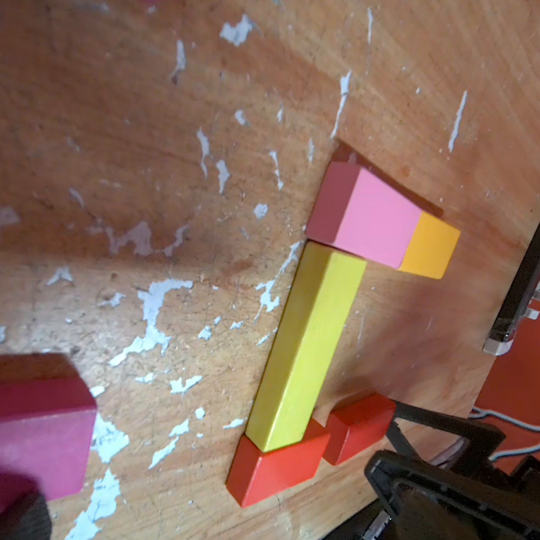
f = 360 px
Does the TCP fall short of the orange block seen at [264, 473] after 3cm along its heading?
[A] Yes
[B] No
A
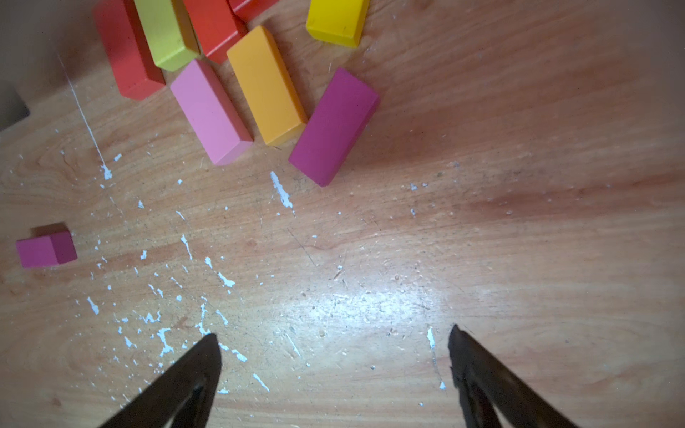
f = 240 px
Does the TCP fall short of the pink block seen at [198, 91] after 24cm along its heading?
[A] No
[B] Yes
A
